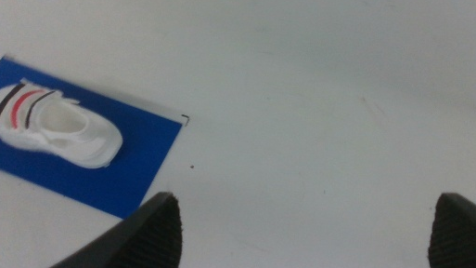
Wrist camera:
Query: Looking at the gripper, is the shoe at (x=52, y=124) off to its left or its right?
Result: Left
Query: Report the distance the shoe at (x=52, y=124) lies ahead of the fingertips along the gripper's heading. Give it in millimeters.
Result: About 239 mm
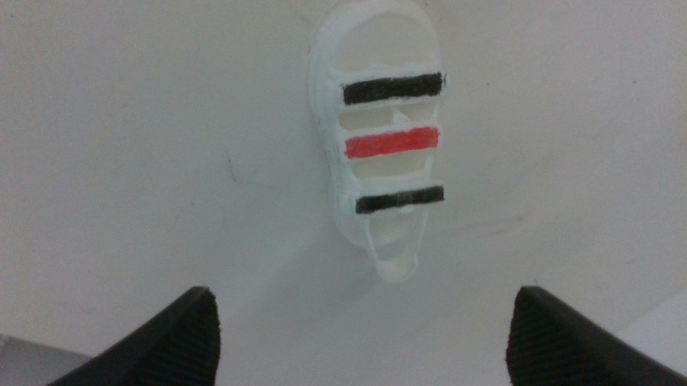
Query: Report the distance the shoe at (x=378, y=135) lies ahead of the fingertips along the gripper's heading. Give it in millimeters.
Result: About 86 mm
